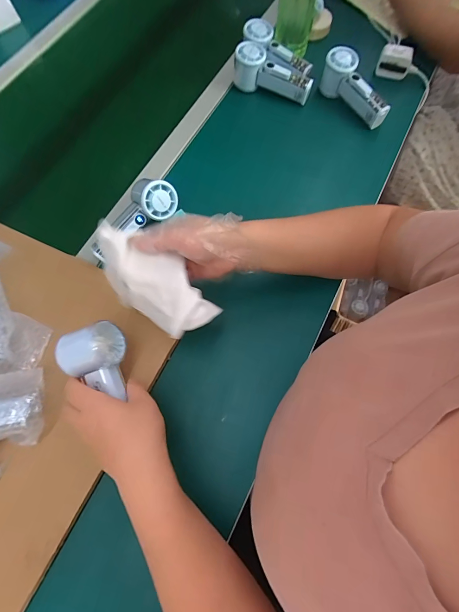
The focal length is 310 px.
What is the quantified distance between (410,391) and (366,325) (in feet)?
0.26

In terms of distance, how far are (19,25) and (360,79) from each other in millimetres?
781

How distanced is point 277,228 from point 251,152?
0.52 m

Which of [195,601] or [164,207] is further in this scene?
[164,207]

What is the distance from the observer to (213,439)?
39.2 centimetres

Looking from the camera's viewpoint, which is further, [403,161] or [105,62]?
[105,62]

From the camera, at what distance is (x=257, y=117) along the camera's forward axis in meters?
0.68

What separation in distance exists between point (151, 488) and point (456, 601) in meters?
0.25

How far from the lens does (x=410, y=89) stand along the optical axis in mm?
641

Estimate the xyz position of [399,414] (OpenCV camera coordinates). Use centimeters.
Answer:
(12.4, 7.9, 22.5)

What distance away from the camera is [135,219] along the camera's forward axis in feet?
1.51

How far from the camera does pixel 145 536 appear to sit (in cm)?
28.5

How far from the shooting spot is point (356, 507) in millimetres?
204

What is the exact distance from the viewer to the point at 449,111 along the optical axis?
2.541ft

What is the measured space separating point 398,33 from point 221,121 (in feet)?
1.43

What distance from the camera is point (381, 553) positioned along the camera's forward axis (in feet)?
0.58

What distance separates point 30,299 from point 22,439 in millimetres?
279

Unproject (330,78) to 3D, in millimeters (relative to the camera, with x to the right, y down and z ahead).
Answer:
(191, -429, 582)

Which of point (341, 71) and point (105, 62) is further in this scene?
point (105, 62)

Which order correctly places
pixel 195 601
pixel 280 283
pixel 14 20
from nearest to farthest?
pixel 195 601 < pixel 280 283 < pixel 14 20

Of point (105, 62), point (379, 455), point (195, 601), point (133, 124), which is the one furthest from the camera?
point (133, 124)

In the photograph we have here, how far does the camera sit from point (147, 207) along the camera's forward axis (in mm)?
455

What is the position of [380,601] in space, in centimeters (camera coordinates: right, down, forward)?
(8.1, 15.9, 16.6)
